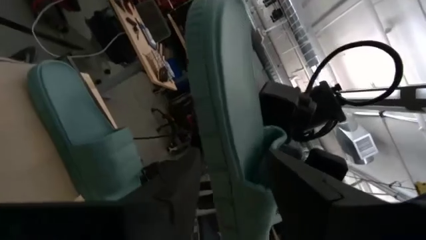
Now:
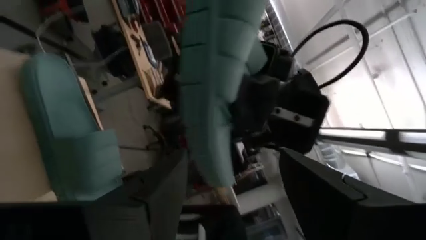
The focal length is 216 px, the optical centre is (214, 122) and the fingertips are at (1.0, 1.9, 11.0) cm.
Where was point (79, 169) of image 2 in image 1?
[102, 172]
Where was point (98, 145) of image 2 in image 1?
[116, 146]
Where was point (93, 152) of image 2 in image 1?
[112, 154]
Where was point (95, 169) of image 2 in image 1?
[116, 169]
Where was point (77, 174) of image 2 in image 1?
[100, 177]
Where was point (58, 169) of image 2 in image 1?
[81, 174]
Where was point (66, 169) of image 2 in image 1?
[89, 173]
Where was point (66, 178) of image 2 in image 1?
[91, 182]
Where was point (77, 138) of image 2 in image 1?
[95, 142]
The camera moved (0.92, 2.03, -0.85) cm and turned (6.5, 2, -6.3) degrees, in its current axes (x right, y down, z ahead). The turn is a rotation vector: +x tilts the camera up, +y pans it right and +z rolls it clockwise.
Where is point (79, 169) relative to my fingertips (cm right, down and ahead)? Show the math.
Match in image 1: (102, 172)
Lens distortion: small
Corrected for the turn = (102, 172) rotated by (-6.5, -2, 6.3) degrees = (82, 186)
Shift in y = 186 - 169 = 17 px
Pixels from centre = 186 - 122 = 64 px
Depth = (focal length × move down - pixels from centre × move ahead) / shift = (216 × 2.03 - 64 × (-0.85)) / 17 = (438.48 - (-54.4)) / 17 = 492.88 / 17 = 29.0 cm
Right of the camera ≈ -18.3 cm
Down from the camera ≈ 6.4 cm
Offset = (right, down, depth) - fingertips = (-18.3, 6.4, 29.0) - (1.0, 1.9, 11.0) = (-19.3, 4.5, 18.0) cm
Is that point where the fingertips would close? no
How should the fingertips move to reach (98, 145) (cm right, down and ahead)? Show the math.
Match in image 1: (116, 146)
Lens distortion: small
Corrected for the turn = (116, 146) rotated by (-6.5, -2, 6.3) degrees = (102, 160)
Shift in y = 160 - 145 = 15 px
Pixels from centre = 160 - 122 = 38 px
Depth = (focal length × move down - pixels from centre × move ahead) / shift = (216 × 2.03 - 38 × (-0.85)) / 15 = (438.48 - (-32.3)) / 15 = 470.78 / 15 = 31.4 cm
Right of the camera ≈ -17.1 cm
Down from the camera ≈ 3.3 cm
Offset = (right, down, depth) - fingertips = (-17.1, 3.3, 31.4) - (1.0, 1.9, 11.0) = (-18.1, 1.4, 20.4) cm
Is that point where the fingertips would close? no
